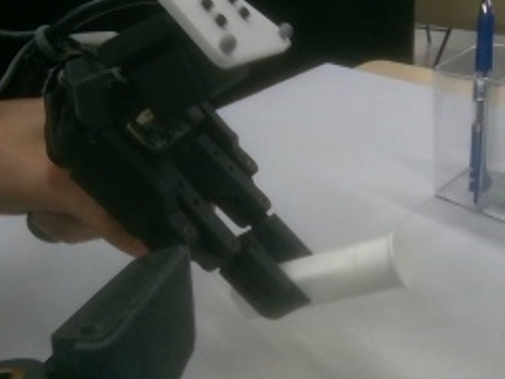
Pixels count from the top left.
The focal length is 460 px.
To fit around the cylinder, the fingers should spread 2.3 cm.
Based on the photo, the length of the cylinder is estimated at 4.9 cm.
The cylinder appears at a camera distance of 20.6 cm.
